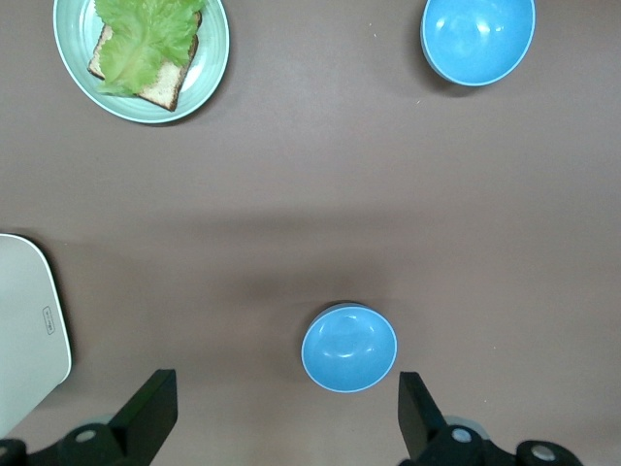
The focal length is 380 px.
Q1. How far is the blue bowl located at (350, 342) from the end of the gripper fingers? Measure in cm. Reply in plain English.
A1. Measured at the fingertips, my distance to the blue bowl located at (350, 342) is 41.7 cm.

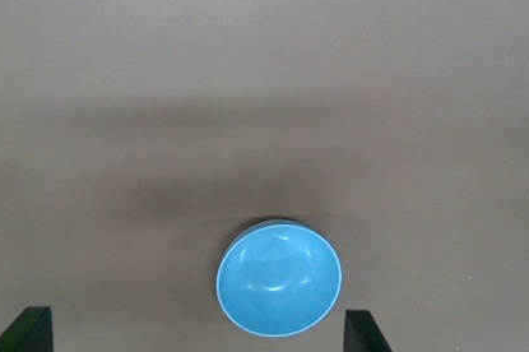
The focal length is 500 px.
Q2. How far is the blue bowl located at (281, 271) from the end of the gripper fingers? Measure in cm. Reply in plain English.
A2. Measured at the fingertips, my distance to the blue bowl located at (281, 271) is 41.8 cm.

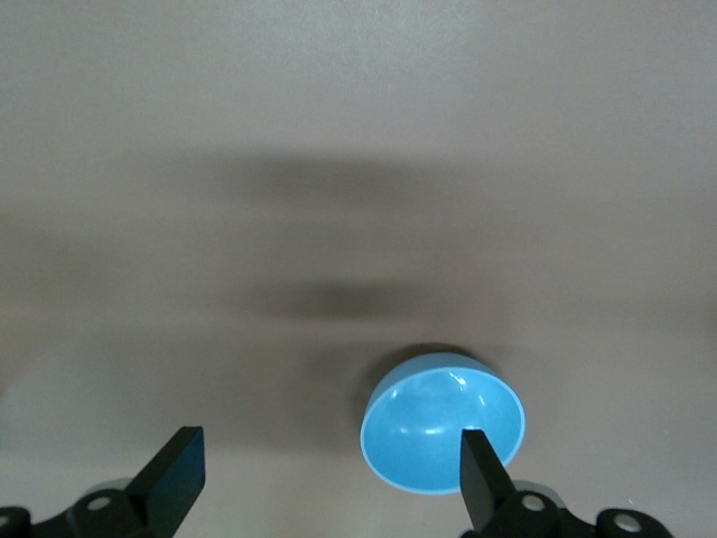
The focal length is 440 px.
Q3. How far is the blue bowl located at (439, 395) from the end of the gripper fingers? Measure in cm. Reply in plain English.
A3. Measured at the fingertips, my distance to the blue bowl is 24.4 cm.

